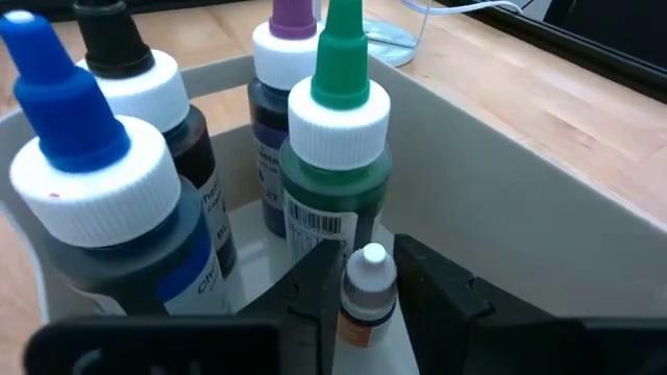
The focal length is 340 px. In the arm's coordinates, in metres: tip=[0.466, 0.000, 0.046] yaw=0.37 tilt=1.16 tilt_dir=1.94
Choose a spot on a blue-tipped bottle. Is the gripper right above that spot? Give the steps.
Blue-tipped bottle: pixel (99, 208)
Where the gripper would land: (367, 246)
Error right in the image: about -0.057 m
Error up in the image: about -0.021 m (measured parallel to the ground, though from here the point appears above the landing spot)
Image right, in the arm's axes = (cos(yaw), sin(yaw)) = (cos(0.37), sin(0.37)) = (0.932, 0.362)
Image up, in the arm's axes = (-sin(yaw), cos(yaw)) = (-0.362, 0.932)
Move = error right * image right + error up * image up = -0.057 * (0.932, 0.362) + (-0.021) * (-0.362, 0.932) = (-0.046, -0.040) m
Goal = tip + move = (0.466, 0.000) + (-0.046, -0.040) = (0.420, -0.040) m
Length of the move = sqrt((-0.046)^2 + (-0.040)^2) = 0.061 m
Lined up (within 0.02 m)? 0.061 >= 0.02, so no
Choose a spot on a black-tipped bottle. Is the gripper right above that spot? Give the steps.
Black-tipped bottle: pixel (146, 94)
Where the gripper would land: (367, 246)
Error right in the image: about -0.061 m
Error up in the image: about 0.015 m
Image right, in the arm's axes = (cos(yaw), sin(yaw)) = (cos(0.37), sin(0.37)) = (0.932, 0.362)
Image up, in the arm's axes = (-sin(yaw), cos(yaw)) = (-0.362, 0.932)
Move = error right * image right + error up * image up = -0.061 * (0.932, 0.362) + 0.015 * (-0.362, 0.932) = (-0.062, -0.008) m
Goal = tip + move = (0.466, 0.000) + (-0.062, -0.008) = (0.404, -0.008) m
Length of the move = sqrt((-0.062)^2 + (-0.008)^2) = 0.063 m
Lined up (within 0.02 m)? 0.063 >= 0.02, so no
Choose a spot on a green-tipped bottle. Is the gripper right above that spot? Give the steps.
Green-tipped bottle: pixel (339, 156)
Where the gripper would land: (367, 246)
Error right in the image: about -0.010 m
Error up in the image: about 0.003 m
Image right, in the arm's axes = (cos(yaw), sin(yaw)) = (cos(0.37), sin(0.37)) = (0.932, 0.362)
Image up, in the arm's axes = (-sin(yaw), cos(yaw)) = (-0.362, 0.932)
Move = error right * image right + error up * image up = -0.010 * (0.932, 0.362) + 0.003 * (-0.362, 0.932) = (-0.010, -0.001) m
Goal = tip + move = (0.466, 0.000) + (-0.010, -0.001) = (0.456, -0.001) m
Length of the move = sqrt((-0.010)^2 + (-0.001)^2) = 0.010 m
Lined up (within 0.02 m)? 0.010 < 0.02, so yes
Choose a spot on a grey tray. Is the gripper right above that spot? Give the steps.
Grey tray: pixel (542, 225)
Where the gripper would land: (367, 246)
Error right in the image: about 0.060 m
Error up in the image: about 0.007 m
Image right, in the arm's axes = (cos(yaw), sin(yaw)) = (cos(0.37), sin(0.37)) = (0.932, 0.362)
Image up, in the arm's axes = (-sin(yaw), cos(yaw)) = (-0.362, 0.932)
Move = error right * image right + error up * image up = 0.060 * (0.932, 0.362) + 0.007 * (-0.362, 0.932) = (0.053, 0.028) m
Goal = tip + move = (0.466, 0.000) + (0.053, 0.028) = (0.519, 0.028) m
Length of the move = sqrt(0.053^2 + 0.028^2) = 0.060 m
Lined up (within 0.02 m)? 0.060 >= 0.02, so no
